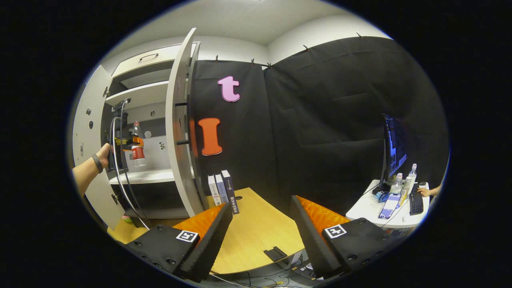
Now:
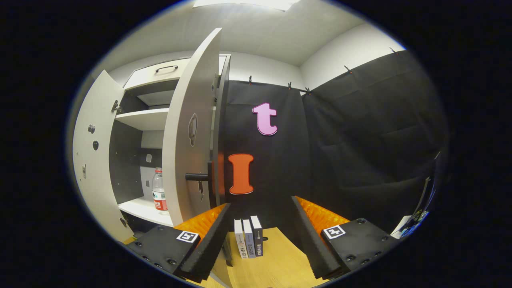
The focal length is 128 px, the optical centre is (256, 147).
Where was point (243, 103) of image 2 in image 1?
[210, 78]
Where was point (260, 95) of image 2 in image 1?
[225, 70]
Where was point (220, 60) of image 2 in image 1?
[192, 46]
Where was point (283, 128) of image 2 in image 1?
[245, 95]
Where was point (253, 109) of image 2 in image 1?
[218, 82]
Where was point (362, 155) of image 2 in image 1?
[316, 115]
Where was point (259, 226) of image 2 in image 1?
[228, 175]
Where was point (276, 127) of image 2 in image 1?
[238, 94]
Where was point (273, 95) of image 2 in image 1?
[237, 69]
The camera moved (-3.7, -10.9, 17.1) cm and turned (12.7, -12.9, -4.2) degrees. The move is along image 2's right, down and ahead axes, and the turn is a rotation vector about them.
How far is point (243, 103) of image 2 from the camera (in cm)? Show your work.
Match in image 1: (210, 78)
Lens distortion: too large to triangulate
Depth ≈ 104.4 cm
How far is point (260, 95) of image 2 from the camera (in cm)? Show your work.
Match in image 1: (225, 70)
Lens distortion: too large to triangulate
Depth ≈ 110.0 cm
